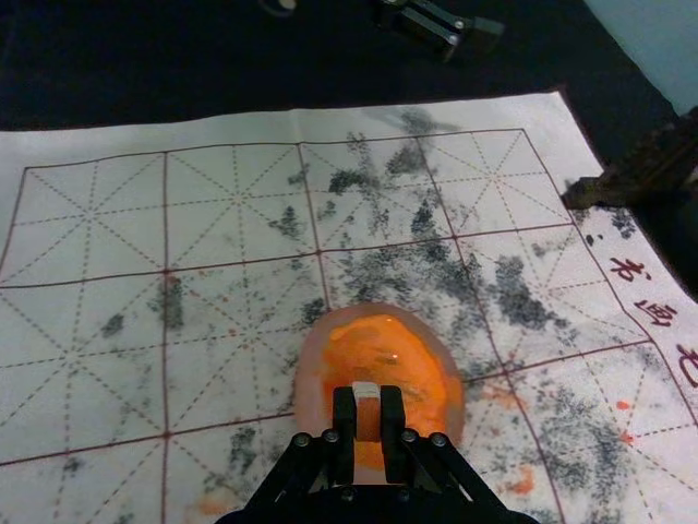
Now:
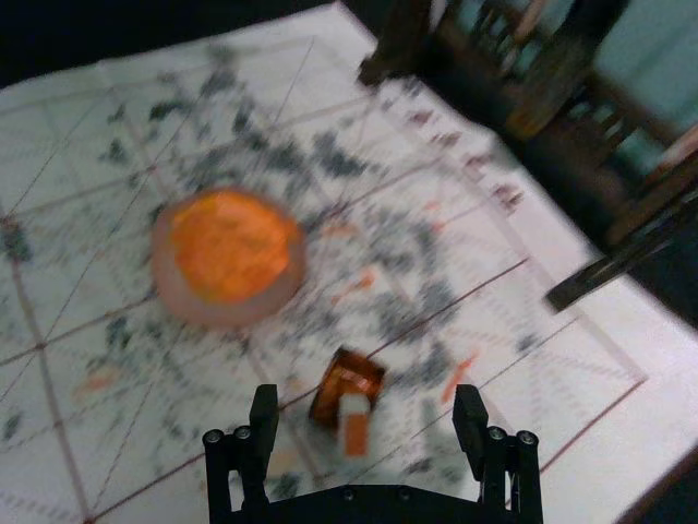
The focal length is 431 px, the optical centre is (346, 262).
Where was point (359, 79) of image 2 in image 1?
[562, 198]
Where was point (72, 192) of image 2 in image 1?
[235, 259]
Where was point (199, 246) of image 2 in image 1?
[349, 377]
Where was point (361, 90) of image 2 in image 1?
[562, 213]
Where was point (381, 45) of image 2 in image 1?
[607, 172]
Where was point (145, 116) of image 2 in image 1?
[325, 185]
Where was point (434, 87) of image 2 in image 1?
[652, 233]
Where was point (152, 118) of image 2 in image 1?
[331, 190]
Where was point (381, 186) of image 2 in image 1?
[566, 356]
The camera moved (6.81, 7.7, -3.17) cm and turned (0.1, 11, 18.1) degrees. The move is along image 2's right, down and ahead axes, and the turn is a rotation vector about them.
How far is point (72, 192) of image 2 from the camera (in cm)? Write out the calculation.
Match in image 1: (235, 259)
Lens distortion: small
Corrected for the turn = (235, 259) rotated by (-0.1, -11, -18.1) degrees = (148, 310)
Parallax in y = 310 − 192 = 118 px
Pixels from centre = 310 − 262 = 48 px
Depth = (focal length × move down − pixels from centre × move ahead) ÷ parallax = (431 × 7.7 − 48 × (-3.17)) ÷ 118 = (3318.7 − (-152.16)) ÷ 118 = 3470.86 ÷ 118 = 29.4 cm
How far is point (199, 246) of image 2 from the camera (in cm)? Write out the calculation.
Match in image 1: (349, 377)
Lens distortion: small
Corrected for the turn = (349, 377) rotated by (-0.1, -11, -18.1) degrees = (303, 385)
Parallax in y = 385 − 246 = 139 px
Pixels from centre = 385 − 262 = 123 px
Depth = (focal length × move down − pixels from centre × move ahead) ÷ parallax = (431 × 7.7 − 123 × (-3.17)) ÷ 139 = (3318.7 − (-389.91)) ÷ 139 = 3708.61 ÷ 139 = 26.7 cm
